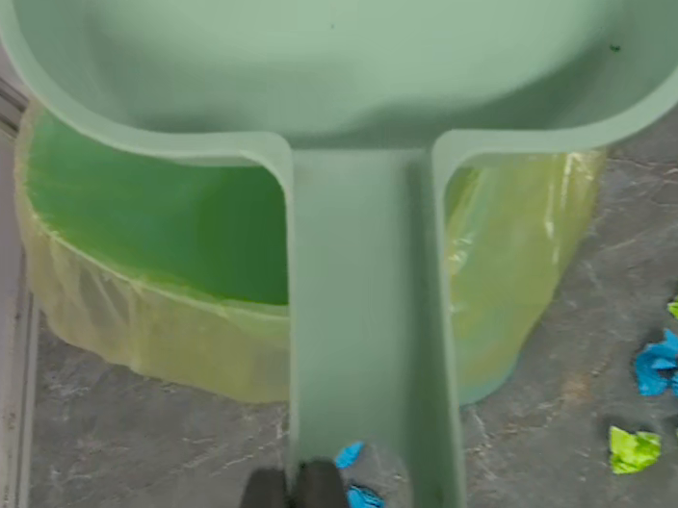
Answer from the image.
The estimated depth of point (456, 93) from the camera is 15.2 cm.
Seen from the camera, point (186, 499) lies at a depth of 48.9 cm.
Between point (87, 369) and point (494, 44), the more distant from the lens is point (87, 369).
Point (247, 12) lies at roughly 14.9 cm from the camera.
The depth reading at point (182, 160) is 10.5 cm.
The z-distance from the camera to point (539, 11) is 15.2 cm.
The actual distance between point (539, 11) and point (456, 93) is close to 2.7 cm.
